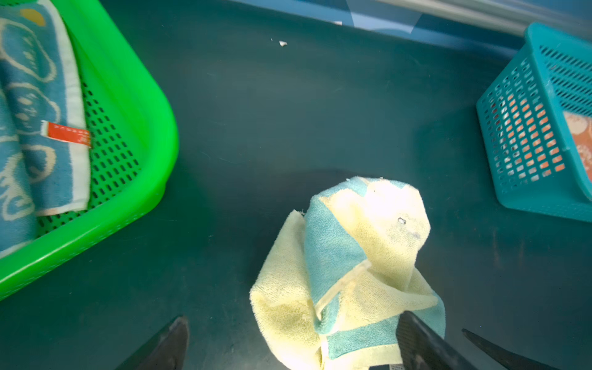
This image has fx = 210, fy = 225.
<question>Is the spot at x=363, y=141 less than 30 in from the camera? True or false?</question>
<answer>True</answer>
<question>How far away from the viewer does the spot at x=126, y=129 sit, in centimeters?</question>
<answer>22.7 cm</answer>
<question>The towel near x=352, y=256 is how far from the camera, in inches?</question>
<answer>7.4 in</answer>
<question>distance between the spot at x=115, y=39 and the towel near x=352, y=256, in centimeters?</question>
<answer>24.7 cm</answer>
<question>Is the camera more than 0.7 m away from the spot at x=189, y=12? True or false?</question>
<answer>False</answer>
